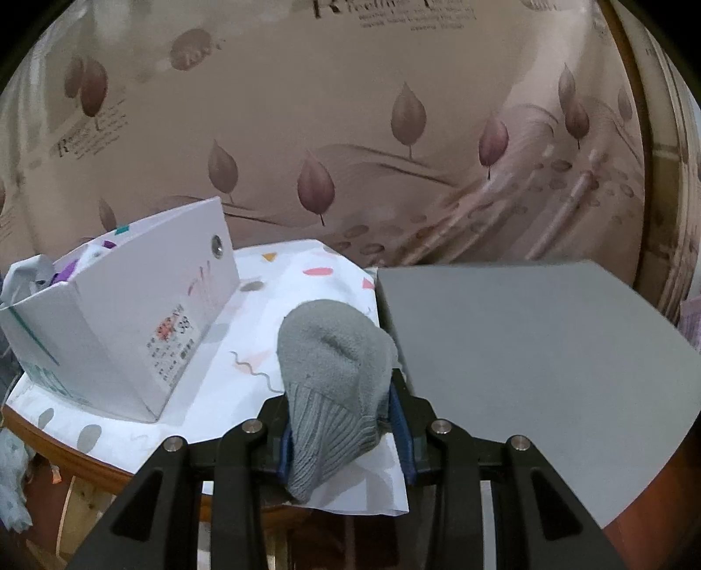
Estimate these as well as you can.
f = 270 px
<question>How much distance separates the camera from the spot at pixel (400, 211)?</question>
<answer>The spot at pixel (400, 211) sits about 41.1 cm away.</answer>
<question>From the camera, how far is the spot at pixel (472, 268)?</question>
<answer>Depth: 38.2 cm.</answer>
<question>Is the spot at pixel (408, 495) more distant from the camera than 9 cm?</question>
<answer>Yes.</answer>
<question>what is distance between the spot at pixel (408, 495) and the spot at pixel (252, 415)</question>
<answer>Best guess: 11.1 cm.</answer>
